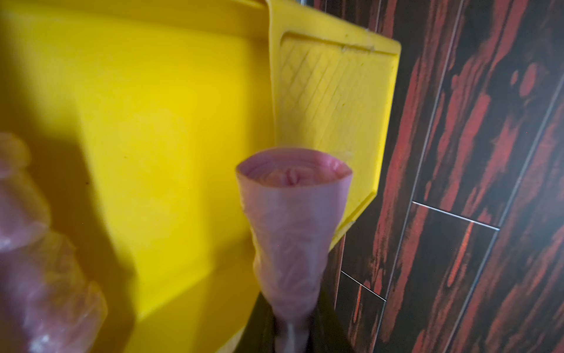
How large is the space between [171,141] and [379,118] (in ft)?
0.696

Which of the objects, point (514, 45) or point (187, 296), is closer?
point (187, 296)

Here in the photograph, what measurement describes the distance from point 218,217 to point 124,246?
6.3 centimetres

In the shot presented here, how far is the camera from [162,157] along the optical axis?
128mm

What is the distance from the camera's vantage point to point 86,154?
0.103 m

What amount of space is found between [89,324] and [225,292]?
0.283 feet

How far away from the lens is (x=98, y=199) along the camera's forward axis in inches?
4.35

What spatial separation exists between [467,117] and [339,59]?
0.871ft

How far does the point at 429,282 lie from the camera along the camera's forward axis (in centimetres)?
36.3

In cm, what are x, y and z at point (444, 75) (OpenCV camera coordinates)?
(23.3, -13.7, 28.9)

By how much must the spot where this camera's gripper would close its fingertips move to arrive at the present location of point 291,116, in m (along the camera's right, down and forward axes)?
(0.003, -0.082, 0.018)

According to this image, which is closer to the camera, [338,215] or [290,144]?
[338,215]

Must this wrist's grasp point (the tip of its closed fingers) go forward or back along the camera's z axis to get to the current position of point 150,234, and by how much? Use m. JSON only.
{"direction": "forward", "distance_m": 0.040}

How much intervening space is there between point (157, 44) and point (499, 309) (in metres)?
0.515

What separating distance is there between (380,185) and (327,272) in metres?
0.281

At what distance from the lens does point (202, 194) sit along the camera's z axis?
0.155m

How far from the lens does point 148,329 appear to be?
5.53 inches

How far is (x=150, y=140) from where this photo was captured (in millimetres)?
121

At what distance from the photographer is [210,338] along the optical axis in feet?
0.458

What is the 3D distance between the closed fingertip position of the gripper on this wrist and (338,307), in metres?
0.542

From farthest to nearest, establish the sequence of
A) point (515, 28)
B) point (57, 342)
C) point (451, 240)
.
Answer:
point (451, 240) → point (515, 28) → point (57, 342)

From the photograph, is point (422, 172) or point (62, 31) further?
point (422, 172)

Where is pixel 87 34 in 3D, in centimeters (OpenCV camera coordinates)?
(-9.3, -6.1, 9.2)

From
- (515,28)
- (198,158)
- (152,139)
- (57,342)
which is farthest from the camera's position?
(515,28)

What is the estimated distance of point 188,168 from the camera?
142mm

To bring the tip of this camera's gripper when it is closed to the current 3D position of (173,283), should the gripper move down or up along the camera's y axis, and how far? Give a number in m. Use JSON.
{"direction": "down", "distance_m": 0.029}

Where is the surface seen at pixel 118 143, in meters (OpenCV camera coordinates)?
(-0.094, -0.017, 0.111)
